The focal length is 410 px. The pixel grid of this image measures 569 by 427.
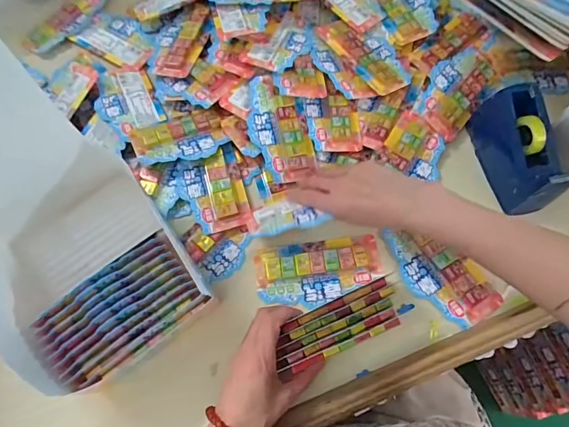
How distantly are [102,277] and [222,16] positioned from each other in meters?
0.380

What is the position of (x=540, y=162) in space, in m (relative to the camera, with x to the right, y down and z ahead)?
(0.284, -0.056, 0.457)

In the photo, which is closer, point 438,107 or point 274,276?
point 274,276

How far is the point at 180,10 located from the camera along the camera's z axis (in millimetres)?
606

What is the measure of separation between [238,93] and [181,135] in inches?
3.63

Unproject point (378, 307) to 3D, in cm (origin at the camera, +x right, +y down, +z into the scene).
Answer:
(9.7, 9.8, 42.7)

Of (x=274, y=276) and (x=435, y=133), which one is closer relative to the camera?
(x=274, y=276)

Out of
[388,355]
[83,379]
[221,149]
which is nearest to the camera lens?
[83,379]

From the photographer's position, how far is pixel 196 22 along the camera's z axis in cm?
58.5

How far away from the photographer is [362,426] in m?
0.437

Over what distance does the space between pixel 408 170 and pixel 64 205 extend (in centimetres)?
40.2

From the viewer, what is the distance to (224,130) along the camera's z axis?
20.71 inches

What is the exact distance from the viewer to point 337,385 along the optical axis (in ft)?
1.400

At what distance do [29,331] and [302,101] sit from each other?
0.403 meters

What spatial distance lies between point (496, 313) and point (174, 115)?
46.2cm

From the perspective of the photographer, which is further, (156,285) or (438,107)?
(438,107)

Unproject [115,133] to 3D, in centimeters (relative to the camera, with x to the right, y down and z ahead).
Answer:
(-21.8, -10.3, 53.0)

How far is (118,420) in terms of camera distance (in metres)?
0.432

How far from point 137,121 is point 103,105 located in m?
0.056

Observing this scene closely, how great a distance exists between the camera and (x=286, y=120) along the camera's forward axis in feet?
1.721

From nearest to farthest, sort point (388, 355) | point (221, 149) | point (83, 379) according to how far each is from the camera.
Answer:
point (83, 379) → point (388, 355) → point (221, 149)

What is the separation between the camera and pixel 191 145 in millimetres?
522

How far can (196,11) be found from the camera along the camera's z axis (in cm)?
59.5
